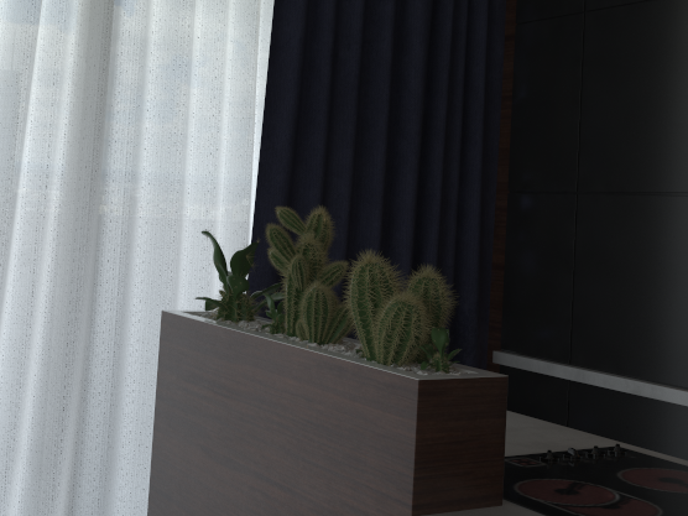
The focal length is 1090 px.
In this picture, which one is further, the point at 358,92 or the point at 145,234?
the point at 358,92

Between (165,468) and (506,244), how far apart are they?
1746mm

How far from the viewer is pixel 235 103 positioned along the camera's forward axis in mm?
3437

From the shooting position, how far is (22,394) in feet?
10.3

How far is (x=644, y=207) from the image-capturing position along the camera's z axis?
3317 mm

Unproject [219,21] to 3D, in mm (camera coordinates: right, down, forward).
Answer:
(-390, -737, 3369)

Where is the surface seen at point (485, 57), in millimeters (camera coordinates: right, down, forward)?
(504, -711, 3826)

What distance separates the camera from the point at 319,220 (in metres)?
2.22

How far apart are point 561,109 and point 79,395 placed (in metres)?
1.78

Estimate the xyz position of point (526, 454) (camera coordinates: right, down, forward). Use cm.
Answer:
(35, 38, 217)

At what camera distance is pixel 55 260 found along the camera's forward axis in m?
3.21

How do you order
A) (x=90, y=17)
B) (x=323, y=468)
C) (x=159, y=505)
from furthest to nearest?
(x=90, y=17)
(x=159, y=505)
(x=323, y=468)

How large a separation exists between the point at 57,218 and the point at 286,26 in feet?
3.03

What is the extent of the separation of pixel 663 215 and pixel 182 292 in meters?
1.48

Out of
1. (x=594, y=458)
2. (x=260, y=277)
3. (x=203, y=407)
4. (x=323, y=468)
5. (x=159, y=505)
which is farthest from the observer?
(x=260, y=277)

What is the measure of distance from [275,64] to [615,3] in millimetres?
1111

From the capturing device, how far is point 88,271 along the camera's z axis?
3198 mm

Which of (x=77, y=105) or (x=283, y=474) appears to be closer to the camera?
(x=283, y=474)

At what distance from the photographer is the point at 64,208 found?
3201 mm

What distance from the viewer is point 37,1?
3027 mm

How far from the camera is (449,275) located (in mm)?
3824

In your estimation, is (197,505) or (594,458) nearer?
(594,458)

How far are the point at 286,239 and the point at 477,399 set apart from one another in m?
0.56
